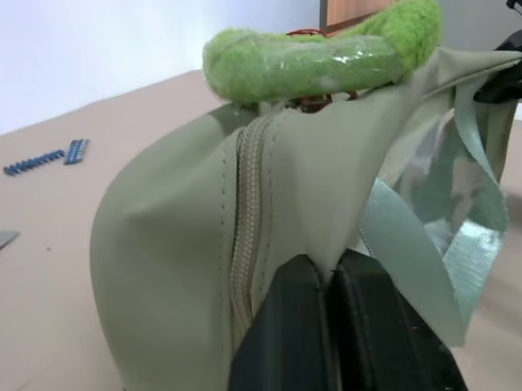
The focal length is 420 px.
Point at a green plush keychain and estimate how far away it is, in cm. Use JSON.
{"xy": [251, 66], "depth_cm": 13.6}
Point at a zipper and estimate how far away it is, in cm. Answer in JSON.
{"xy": [251, 138], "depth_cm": 11.5}
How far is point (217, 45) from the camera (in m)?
0.148
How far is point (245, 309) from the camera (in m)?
0.113
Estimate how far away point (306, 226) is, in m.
0.098
